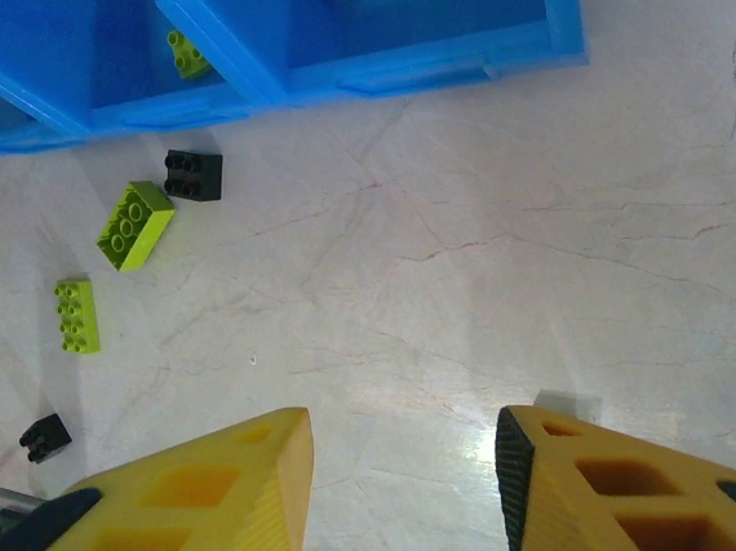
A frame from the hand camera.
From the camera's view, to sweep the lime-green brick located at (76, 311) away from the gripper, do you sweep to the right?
no
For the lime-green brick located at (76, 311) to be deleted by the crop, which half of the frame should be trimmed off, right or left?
left
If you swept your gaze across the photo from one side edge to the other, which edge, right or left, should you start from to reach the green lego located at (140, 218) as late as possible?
right
